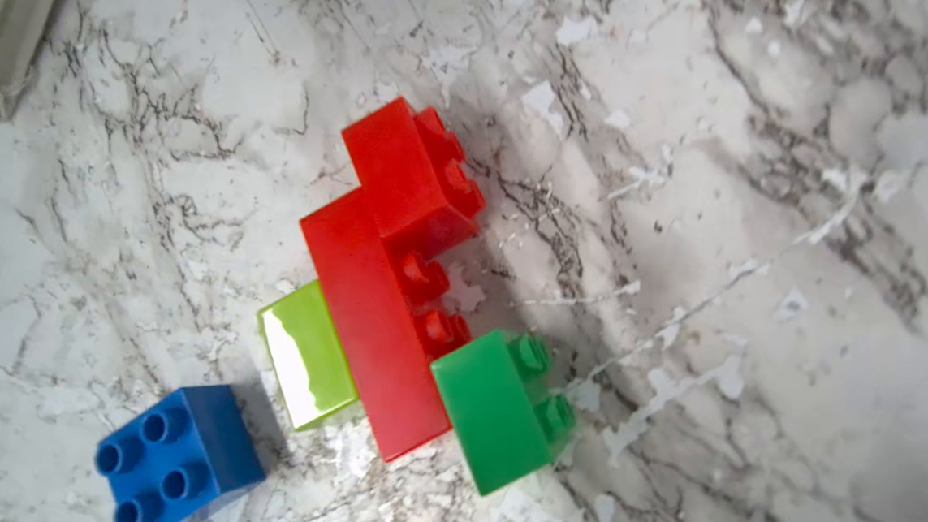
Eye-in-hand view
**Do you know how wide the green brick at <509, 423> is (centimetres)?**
2.3 cm

